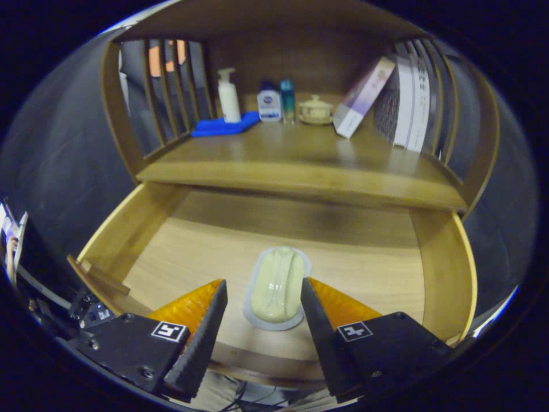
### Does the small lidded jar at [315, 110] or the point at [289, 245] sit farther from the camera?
small lidded jar at [315, 110]

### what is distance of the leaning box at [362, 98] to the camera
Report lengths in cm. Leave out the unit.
25

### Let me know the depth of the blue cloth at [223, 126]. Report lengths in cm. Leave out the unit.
38

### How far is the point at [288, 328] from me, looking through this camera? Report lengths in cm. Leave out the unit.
17

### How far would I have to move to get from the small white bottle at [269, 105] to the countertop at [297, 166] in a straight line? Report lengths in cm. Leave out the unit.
30

